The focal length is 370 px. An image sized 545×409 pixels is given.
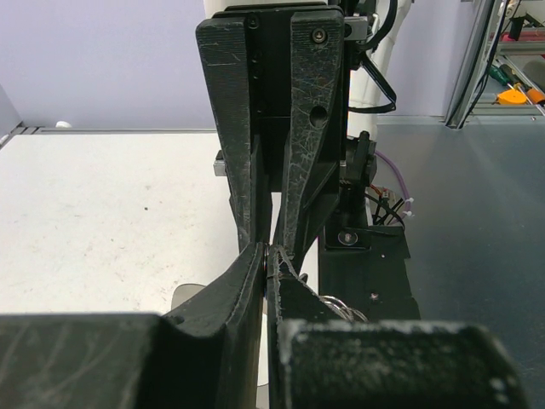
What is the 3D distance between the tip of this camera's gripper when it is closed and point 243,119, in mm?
61

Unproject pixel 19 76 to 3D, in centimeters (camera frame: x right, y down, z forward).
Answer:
(-58.3, -29.5, 85.3)

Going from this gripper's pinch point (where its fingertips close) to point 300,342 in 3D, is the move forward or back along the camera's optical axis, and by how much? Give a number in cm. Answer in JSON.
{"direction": "back", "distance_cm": 11.8}

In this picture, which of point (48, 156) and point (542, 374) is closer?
point (542, 374)

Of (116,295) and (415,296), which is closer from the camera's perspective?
(415,296)

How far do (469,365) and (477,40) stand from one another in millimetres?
800

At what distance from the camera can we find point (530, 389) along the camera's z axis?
0.406 m

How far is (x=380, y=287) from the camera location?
51.1 centimetres

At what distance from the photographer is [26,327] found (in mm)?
33

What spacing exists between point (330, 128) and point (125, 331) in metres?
0.166

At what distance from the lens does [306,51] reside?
0.159 metres

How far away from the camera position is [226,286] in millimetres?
96

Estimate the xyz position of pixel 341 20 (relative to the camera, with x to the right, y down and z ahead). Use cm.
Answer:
(2.9, -7.7, 15.3)

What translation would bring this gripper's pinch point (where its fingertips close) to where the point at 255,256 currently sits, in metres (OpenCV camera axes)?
(-0.003, -0.001, -0.022)

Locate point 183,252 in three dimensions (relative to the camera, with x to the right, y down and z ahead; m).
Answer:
(-0.140, 0.076, 0.581)

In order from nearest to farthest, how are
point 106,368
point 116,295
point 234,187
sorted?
point 106,368
point 234,187
point 116,295

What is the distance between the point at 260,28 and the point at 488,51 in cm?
69.0

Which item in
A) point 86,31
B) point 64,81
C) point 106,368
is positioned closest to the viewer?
point 106,368

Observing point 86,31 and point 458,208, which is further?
point 86,31

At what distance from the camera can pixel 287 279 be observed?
0.102m

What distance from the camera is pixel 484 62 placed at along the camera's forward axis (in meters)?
0.694

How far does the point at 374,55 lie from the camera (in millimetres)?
474

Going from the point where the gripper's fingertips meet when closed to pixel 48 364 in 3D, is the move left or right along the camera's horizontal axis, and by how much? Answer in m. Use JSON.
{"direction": "left", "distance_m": 0.016}

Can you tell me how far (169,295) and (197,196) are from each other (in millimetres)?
207

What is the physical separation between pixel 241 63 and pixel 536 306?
1.718 ft

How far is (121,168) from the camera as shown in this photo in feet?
2.465

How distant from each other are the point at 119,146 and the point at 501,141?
808 mm
